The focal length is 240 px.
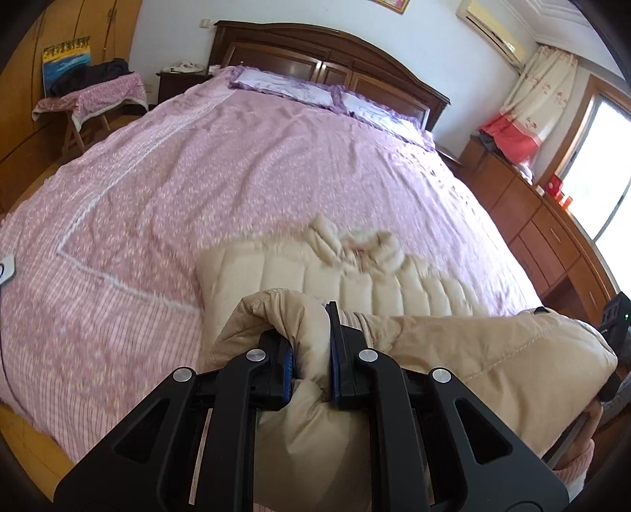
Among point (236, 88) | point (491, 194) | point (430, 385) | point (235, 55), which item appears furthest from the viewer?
point (491, 194)

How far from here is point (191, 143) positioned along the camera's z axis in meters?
0.53

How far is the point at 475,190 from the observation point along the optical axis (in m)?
1.86

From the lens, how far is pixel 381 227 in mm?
522

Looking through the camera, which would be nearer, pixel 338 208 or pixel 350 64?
pixel 338 208

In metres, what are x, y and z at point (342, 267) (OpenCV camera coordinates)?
(0.045, 0.023, 0.365)

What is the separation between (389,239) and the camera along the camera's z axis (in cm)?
41.8

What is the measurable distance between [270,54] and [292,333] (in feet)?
6.61

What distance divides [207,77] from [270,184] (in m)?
1.47

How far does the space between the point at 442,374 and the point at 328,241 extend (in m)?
0.33

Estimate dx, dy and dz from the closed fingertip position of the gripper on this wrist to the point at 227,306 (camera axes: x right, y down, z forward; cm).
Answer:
(-8.8, 2.2, 10.3)

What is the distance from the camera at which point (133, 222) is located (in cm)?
31.1

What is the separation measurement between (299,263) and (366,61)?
1.98m

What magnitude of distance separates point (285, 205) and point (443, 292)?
334 mm

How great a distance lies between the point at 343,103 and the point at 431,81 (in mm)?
1048

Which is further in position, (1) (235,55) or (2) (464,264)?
(1) (235,55)

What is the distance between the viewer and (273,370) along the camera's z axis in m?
0.07

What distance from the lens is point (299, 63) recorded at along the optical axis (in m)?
1.42

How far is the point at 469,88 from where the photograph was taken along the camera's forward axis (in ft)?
5.06

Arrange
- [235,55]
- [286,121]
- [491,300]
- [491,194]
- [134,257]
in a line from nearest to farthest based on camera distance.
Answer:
[134,257] → [491,300] → [286,121] → [235,55] → [491,194]

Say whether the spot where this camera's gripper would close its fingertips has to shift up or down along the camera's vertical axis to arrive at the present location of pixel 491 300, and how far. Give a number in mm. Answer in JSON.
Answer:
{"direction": "down", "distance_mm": 85}

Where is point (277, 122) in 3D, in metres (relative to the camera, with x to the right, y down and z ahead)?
(-0.136, -0.499, 0.824)

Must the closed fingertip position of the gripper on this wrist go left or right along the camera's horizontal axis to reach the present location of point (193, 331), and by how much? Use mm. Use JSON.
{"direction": "left", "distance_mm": 134}

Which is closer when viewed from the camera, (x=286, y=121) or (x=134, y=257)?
(x=134, y=257)

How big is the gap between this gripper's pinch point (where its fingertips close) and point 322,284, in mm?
191

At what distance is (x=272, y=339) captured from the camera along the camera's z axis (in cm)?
9.0

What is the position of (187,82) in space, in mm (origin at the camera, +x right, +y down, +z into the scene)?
(-901, -1217, 1223)
